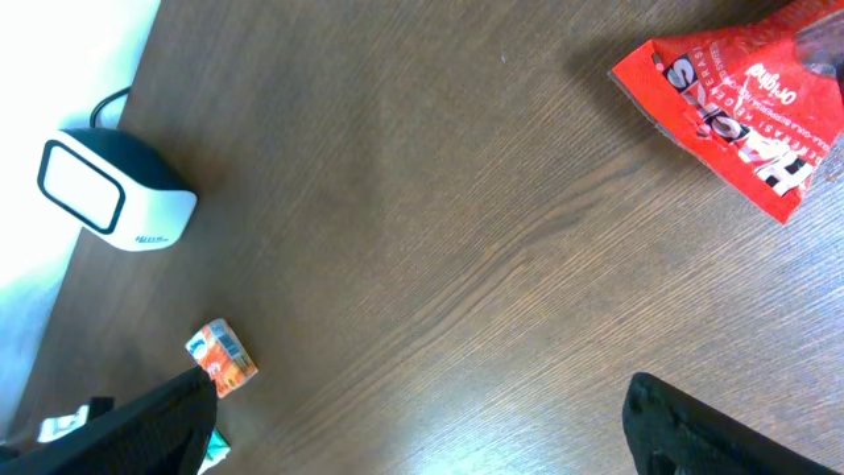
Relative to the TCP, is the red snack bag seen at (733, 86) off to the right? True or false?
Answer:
true
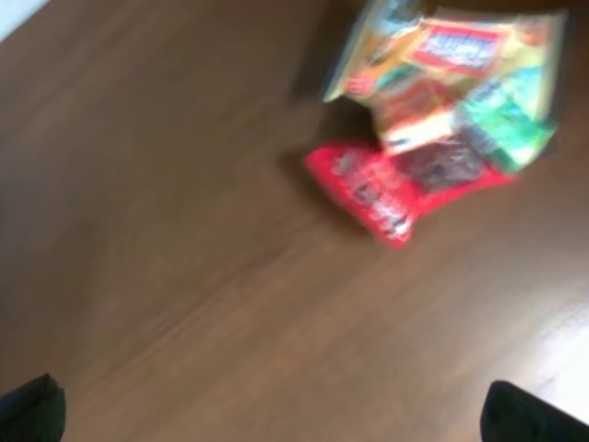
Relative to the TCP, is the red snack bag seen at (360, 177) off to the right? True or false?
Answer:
true
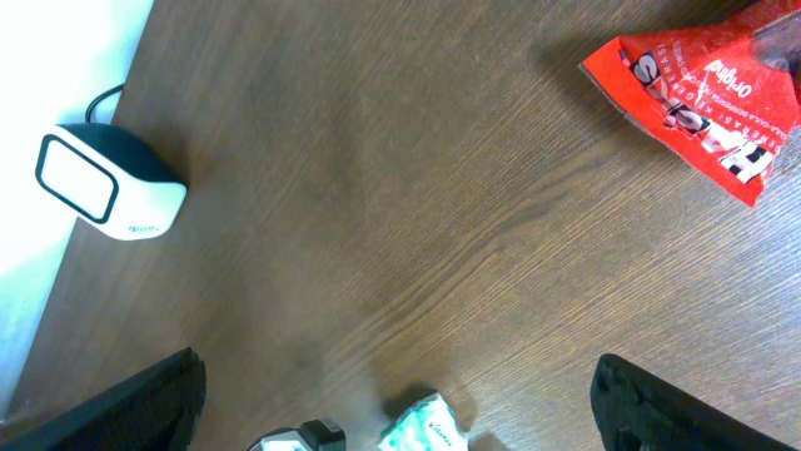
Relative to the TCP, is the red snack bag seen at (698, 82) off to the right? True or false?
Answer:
true
